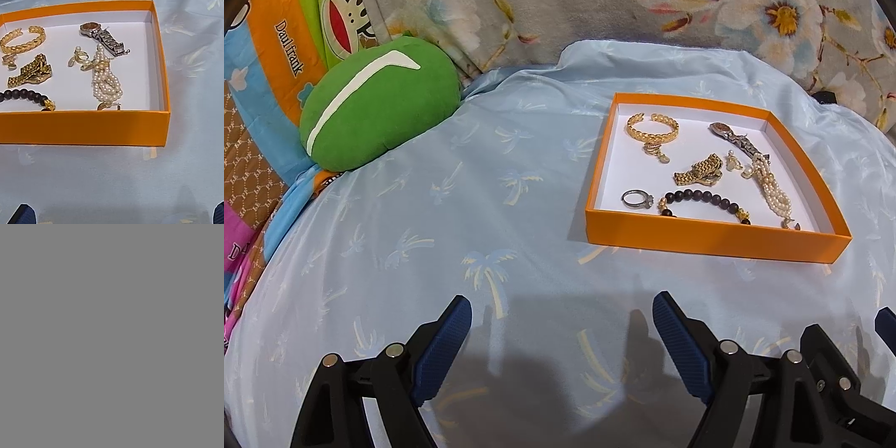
The camera sees the orange tray at x=41, y=129 at a depth of 16.3cm.
Between the silver watch at x=105, y=35 and the spot at x=178, y=71, the one more in the foreground is the spot at x=178, y=71.
The camera's distance to the spot at x=180, y=119 comes out to 18.2cm.
The camera is separated from the spot at x=30, y=200 by 14.2cm.
